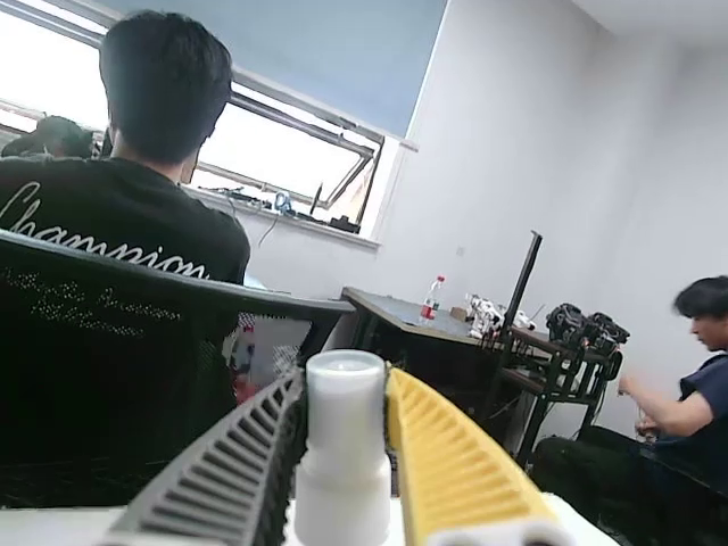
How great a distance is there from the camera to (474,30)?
102.44 inches

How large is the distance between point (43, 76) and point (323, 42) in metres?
1.110

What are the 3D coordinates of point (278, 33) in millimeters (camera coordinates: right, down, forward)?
(-363, -1004, 2139)

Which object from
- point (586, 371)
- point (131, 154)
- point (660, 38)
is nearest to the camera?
point (131, 154)

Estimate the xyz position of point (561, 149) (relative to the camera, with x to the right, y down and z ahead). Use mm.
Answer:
(1142, -735, 3005)

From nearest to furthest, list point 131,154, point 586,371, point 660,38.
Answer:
point 131,154 < point 586,371 < point 660,38

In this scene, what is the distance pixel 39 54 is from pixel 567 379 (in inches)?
93.86

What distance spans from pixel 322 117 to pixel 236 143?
0.424 m

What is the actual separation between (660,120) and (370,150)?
67.41 inches

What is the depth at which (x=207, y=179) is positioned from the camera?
7.507 ft

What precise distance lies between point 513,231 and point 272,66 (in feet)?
5.258

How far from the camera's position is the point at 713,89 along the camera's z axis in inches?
106.35

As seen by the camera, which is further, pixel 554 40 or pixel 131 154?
pixel 554 40

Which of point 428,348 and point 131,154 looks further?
point 428,348

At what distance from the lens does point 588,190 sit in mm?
3009

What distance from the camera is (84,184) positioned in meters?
0.692

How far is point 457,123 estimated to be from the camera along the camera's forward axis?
2672mm

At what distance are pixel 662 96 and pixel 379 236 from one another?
184.5cm

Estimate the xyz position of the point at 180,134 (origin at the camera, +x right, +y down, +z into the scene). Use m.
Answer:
(-0.274, -0.208, 0.761)

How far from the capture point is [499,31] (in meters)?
2.675

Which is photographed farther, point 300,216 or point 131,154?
point 300,216

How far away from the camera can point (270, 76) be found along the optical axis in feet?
7.094

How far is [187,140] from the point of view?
0.775 m
